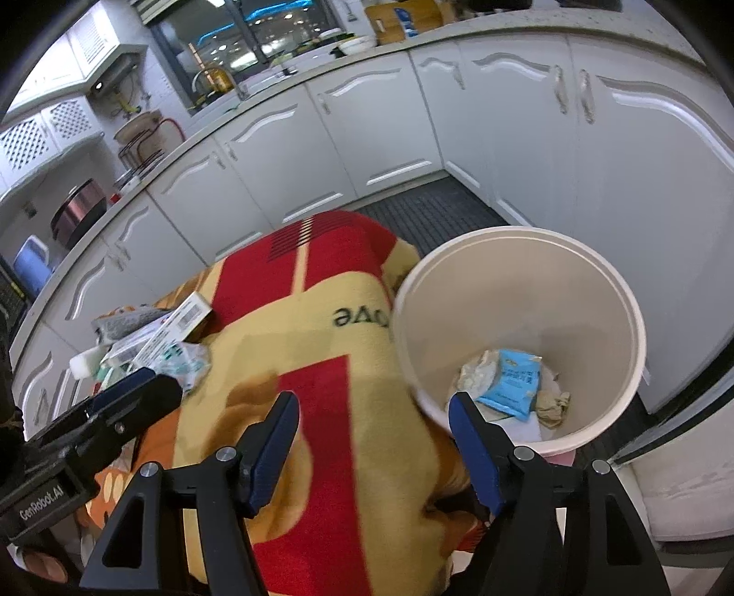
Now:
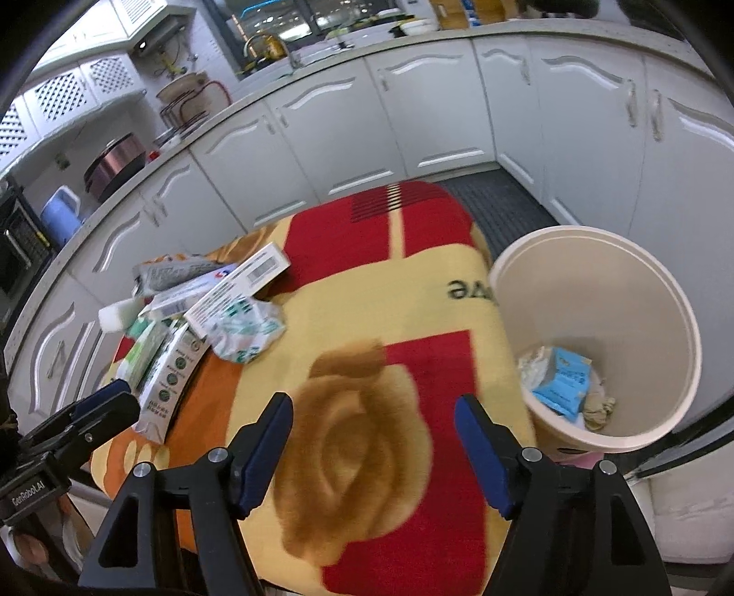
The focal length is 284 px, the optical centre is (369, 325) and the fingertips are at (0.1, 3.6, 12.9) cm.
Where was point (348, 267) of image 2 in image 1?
[260, 305]
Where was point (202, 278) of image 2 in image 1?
[150, 325]
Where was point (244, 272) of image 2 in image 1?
[175, 320]
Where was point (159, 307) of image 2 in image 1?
[116, 355]
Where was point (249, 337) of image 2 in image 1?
[182, 376]
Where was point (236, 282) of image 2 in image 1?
[170, 329]
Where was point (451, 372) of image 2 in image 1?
[329, 394]
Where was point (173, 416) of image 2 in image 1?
[135, 448]
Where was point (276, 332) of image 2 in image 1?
[202, 370]
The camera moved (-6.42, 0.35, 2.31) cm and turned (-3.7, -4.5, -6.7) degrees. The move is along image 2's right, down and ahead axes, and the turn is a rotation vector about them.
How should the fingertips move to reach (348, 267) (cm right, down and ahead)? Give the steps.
In image 1: (260, 305)
Lens distortion: too large to triangulate
Depth ≈ 24.6 cm
Right of the camera ≈ -1.8 cm
Down from the camera ≈ -5.2 cm
From the fingertips = (right, down, depth) - fingertips = (-1.8, -5.2, 24.6) - (0.1, 3.6, 12.9) = (-1.9, -8.8, 11.7) cm
Between the fingers? no
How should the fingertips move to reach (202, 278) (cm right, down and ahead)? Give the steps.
In image 1: (150, 325)
Lens distortion: too large to triangulate
Depth ≈ 27.8 cm
Right of the camera ≈ -18.9 cm
Down from the camera ≈ -5.4 cm
From the fingertips = (right, down, depth) - fingertips = (-18.9, -5.4, 27.8) - (0.1, 3.6, 12.9) = (-19.0, -9.0, 14.9) cm
Between the fingers? no
